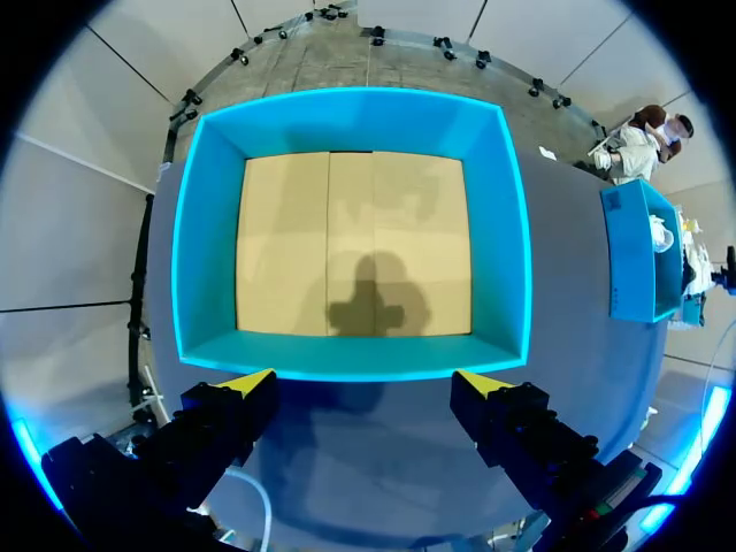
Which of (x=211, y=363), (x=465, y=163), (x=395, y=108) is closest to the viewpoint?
(x=211, y=363)

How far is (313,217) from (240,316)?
0.187m

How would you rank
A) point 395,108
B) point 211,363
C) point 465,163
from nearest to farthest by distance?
point 211,363
point 395,108
point 465,163

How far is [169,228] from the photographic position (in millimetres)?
339

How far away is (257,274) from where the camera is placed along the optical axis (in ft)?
1.109

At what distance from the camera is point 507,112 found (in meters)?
1.138

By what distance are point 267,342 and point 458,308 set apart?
0.896 feet

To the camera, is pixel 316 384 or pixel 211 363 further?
pixel 316 384

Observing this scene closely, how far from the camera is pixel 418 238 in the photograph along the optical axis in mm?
342

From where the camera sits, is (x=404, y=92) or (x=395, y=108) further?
(x=395, y=108)

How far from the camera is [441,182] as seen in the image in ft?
1.116

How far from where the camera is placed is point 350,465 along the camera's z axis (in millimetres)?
341

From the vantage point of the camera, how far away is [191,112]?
42.31 inches

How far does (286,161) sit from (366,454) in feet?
1.650

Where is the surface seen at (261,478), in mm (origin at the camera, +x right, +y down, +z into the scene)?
(-214, 404, 339)

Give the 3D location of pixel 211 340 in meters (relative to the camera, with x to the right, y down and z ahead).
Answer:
(-0.198, 0.076, 0.258)

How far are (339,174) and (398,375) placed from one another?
0.288m

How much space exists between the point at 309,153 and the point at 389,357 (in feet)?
1.036

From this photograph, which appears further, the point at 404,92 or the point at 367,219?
the point at 367,219

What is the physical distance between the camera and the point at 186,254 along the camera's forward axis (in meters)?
0.220

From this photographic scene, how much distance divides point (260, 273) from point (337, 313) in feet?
0.426

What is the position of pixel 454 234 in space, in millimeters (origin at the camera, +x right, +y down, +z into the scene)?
(132, -71, 342)

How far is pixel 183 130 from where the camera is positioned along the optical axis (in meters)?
1.102
